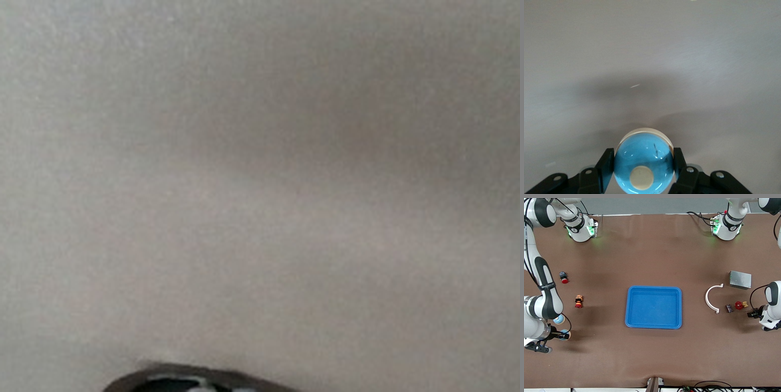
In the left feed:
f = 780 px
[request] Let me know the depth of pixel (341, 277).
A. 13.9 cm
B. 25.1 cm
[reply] A. 13.9 cm
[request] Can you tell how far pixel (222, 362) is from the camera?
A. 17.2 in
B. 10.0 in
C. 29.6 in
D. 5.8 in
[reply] D. 5.8 in
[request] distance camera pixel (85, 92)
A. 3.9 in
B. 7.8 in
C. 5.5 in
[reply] C. 5.5 in
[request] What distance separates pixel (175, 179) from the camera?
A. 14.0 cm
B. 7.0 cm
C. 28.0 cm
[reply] A. 14.0 cm
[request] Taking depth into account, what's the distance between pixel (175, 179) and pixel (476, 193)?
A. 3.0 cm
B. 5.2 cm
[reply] B. 5.2 cm
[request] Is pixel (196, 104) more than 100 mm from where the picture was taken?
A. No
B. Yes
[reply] B. Yes
